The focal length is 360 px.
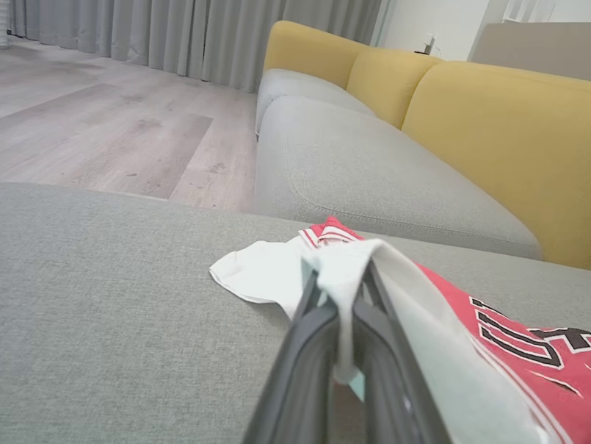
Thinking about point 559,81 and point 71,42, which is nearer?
point 559,81

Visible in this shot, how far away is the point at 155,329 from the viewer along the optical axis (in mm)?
229

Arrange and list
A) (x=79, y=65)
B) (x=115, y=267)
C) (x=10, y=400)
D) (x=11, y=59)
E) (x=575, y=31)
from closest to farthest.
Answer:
(x=10, y=400) → (x=115, y=267) → (x=575, y=31) → (x=11, y=59) → (x=79, y=65)

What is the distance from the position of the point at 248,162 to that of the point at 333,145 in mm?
930

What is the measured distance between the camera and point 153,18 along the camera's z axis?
320.3 centimetres

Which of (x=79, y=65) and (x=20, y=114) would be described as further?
(x=79, y=65)

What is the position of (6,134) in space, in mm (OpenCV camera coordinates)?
(-1023, -311, 1387)

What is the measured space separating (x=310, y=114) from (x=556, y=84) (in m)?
0.687

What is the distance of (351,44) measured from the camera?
2.609 metres

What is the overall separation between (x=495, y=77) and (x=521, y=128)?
0.276 meters

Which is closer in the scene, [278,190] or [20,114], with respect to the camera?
[278,190]

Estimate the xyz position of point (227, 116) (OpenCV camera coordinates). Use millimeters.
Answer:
(-434, -684, 2426)

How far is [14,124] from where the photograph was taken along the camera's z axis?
1479 millimetres

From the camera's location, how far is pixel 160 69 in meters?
3.405

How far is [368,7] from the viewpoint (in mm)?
3312

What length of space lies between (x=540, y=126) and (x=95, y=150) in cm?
146.9

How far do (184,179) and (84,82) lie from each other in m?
1.433

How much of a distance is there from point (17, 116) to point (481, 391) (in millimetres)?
1938

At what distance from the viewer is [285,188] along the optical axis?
65.5cm

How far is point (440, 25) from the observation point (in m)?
2.059

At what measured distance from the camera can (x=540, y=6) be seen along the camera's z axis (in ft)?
5.166

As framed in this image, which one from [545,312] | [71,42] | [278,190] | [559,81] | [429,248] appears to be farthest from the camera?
[71,42]

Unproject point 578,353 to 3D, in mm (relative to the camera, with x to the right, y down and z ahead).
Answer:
(206, 97, 230)
